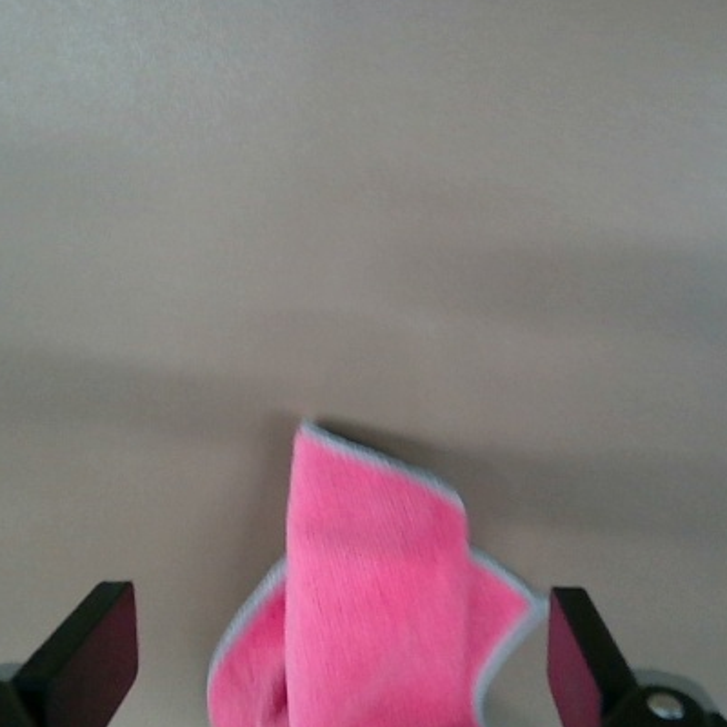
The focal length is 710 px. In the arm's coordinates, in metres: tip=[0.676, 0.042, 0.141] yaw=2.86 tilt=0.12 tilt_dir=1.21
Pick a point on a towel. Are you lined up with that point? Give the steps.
Towel: at (351, 669)
Going straight down, the gripper lands at: (369, 405)
Error right in the picture ≈ -0.008 m
Error up in the picture ≈ -0.096 m
Picture right, in the arm's axes = (cos(yaw), sin(yaw)) = (cos(2.86), sin(2.86)) = (-0.961, 0.278)
Picture up, in the arm's axes = (-sin(yaw), cos(yaw)) = (-0.278, -0.961)
Move = error right × picture right + error up × picture up = -0.008 × (-0.961, 0.278) + (-0.096) × (-0.278, -0.961) = (0.034, 0.090) m
Target = tip + move = (0.676, 0.042) + (0.034, 0.090) = (0.710, 0.132) m
Distance to move = √(0.034² + 0.090²) = 0.096 m
Lined up (within 0.02 m)? 0.096 ≥ 0.02, so no
